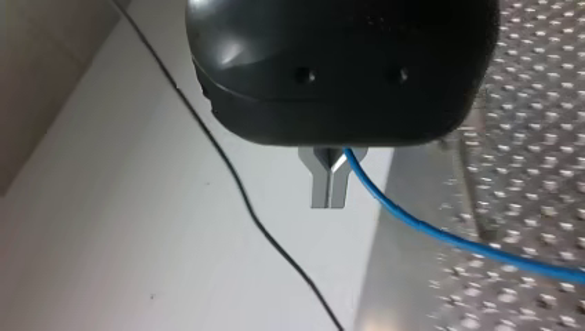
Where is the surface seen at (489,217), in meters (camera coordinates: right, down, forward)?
(0.132, 0.027, 0.291)

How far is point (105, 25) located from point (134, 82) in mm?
707

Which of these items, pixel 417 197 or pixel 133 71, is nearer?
pixel 417 197

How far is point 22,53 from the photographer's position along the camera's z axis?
6.932ft

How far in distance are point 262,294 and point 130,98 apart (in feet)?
4.396

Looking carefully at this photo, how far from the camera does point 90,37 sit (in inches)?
96.26

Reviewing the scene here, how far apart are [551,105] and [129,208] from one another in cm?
152.8

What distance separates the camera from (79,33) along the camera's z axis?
7.812 feet

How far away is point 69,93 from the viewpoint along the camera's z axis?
2338 mm

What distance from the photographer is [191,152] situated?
1610 mm

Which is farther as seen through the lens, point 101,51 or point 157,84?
point 101,51

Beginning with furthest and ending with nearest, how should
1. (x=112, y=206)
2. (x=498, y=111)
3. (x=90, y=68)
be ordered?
(x=90, y=68)
(x=112, y=206)
(x=498, y=111)

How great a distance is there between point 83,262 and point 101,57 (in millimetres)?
1390

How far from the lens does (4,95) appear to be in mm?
2044

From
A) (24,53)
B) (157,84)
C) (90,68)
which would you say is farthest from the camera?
(90,68)

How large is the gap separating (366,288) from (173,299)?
1.090 metres

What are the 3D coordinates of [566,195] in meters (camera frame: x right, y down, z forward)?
(0.177, 0.011, 0.277)

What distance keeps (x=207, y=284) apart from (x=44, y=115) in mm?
1591

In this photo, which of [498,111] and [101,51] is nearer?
[498,111]

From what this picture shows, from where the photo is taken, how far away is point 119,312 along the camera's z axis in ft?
4.361

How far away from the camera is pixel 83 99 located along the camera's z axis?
2.230m

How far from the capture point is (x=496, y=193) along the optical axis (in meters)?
0.298

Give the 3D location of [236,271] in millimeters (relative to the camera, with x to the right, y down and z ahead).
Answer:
(-176, 269, 1218)
